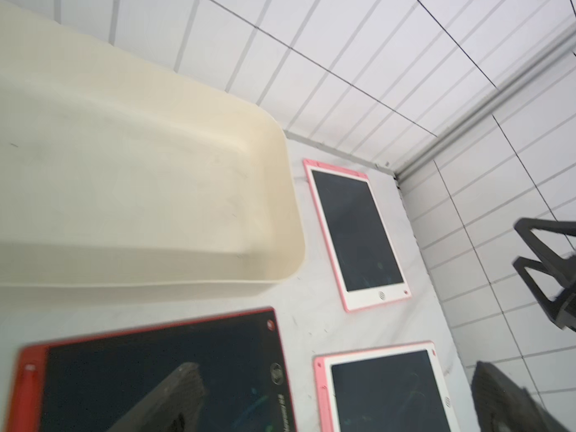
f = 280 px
Input: The pink-framed writing tablet at (x=367, y=270) — depth? A rough figure will do.
Output: 20 inches.
Input: need to line the fingers up with the pink-framed writing tablet at (x=367, y=270), which way, left or right?
Output: Right.
